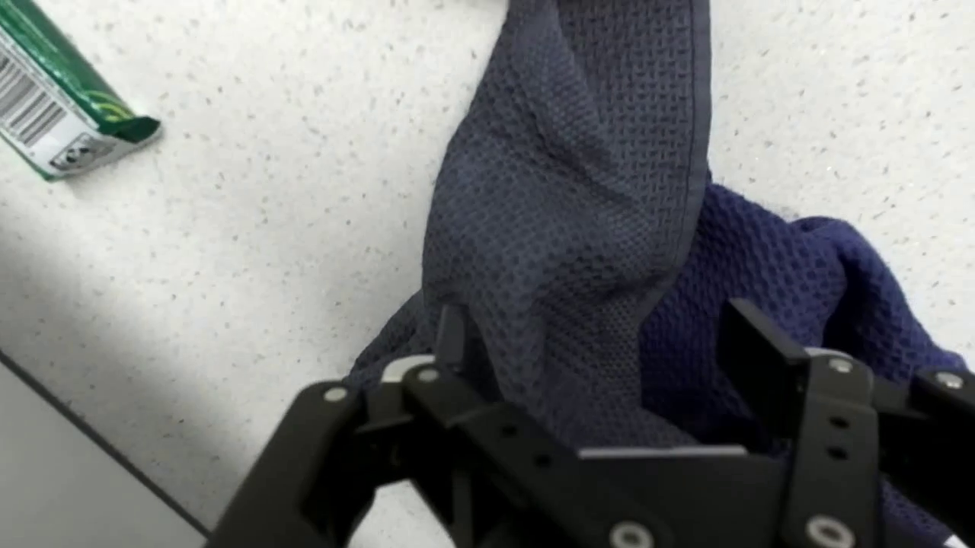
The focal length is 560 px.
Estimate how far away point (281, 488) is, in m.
0.086
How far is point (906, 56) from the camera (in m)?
0.220
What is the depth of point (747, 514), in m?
0.080
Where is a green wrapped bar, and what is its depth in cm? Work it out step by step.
Position in the image: (56, 99)
Edge pixels: (9, 143), (87, 61)
Size in the image = √((87 − 9)² + (143 − 61)²) = 113 px
Physical size ≈ 4.4 cm
Depth = focal length × physical size ÷ size in the image = 560 × 4.4 ÷ 113 = 21.8 cm
